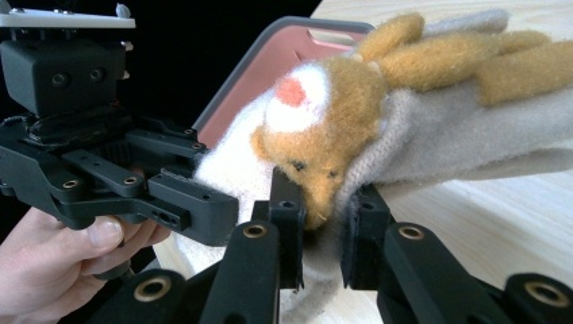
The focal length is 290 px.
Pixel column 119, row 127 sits 0.17 m from the camera.
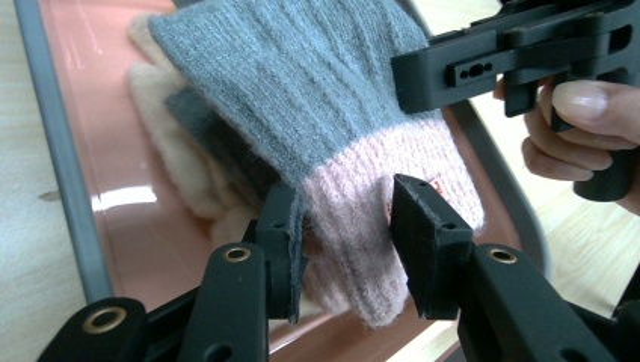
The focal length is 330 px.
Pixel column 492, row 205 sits 0.18 m from the camera.
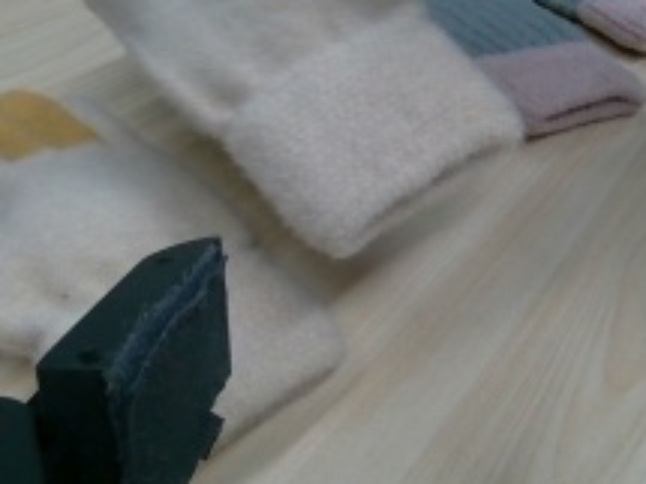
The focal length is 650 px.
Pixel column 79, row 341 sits 0.07 m from the camera.
